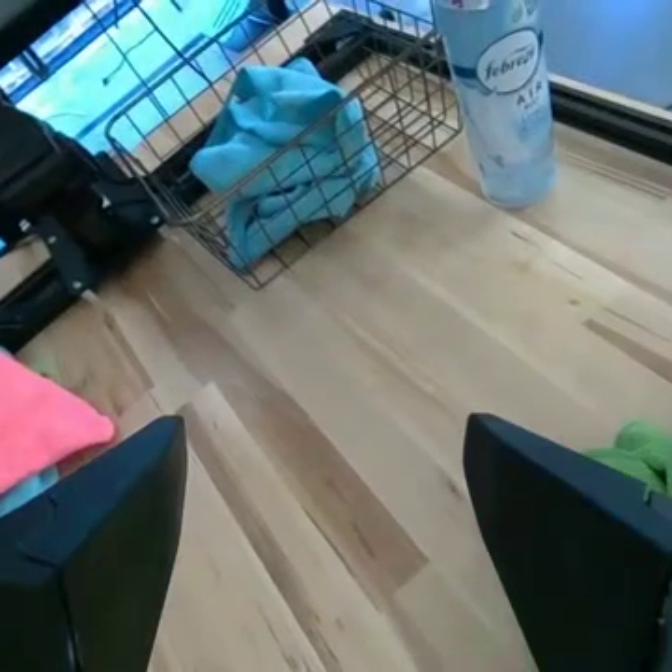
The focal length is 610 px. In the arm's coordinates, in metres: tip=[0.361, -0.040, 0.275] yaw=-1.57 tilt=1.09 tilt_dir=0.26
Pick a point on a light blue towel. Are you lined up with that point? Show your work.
Light blue towel: at (284, 140)
Spot straight below the gripper: below the image
Offset right in the image ≈ -0.092 m
Offset up in the image ≈ 0.383 m
Image right, in the arm's axes = (cos(yaw), sin(yaw)) = (cos(-1.57), sin(-1.57)) = (0.001, -1.000)
Image up, in the arm's axes = (-sin(yaw), cos(yaw)) = (1.000, 0.001)
Move = offset right × image right + offset up × image up = -0.092 × (0.001, -1.000) + 0.383 × (1.000, 0.001) = (0.383, 0.092) m
Goal = tip + move = (0.361, -0.040) + (0.383, 0.092) = (0.744, 0.052) m
Distance to move = √(0.383² + 0.092²) = 0.394 m
Lined up (within 0.02 m)? 0.394 ≥ 0.02, so no
